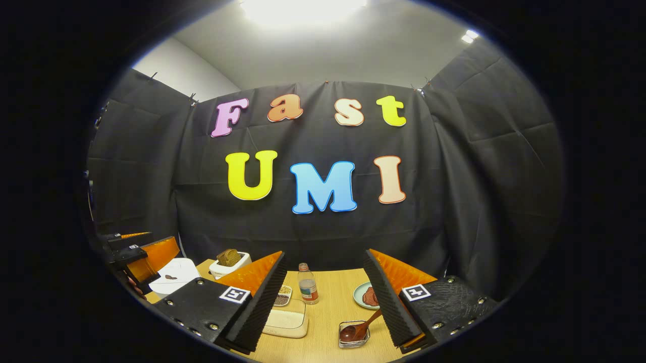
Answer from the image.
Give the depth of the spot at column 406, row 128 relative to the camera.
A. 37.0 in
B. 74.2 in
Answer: A
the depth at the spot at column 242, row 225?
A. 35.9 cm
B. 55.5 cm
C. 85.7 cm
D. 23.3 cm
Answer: C
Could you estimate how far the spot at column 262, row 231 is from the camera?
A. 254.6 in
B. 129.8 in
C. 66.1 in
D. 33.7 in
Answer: D
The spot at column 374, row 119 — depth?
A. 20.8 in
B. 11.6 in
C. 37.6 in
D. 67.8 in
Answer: C
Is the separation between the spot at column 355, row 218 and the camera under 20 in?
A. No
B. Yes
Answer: A
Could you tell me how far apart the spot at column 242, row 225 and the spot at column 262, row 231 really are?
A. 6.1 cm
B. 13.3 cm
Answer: B
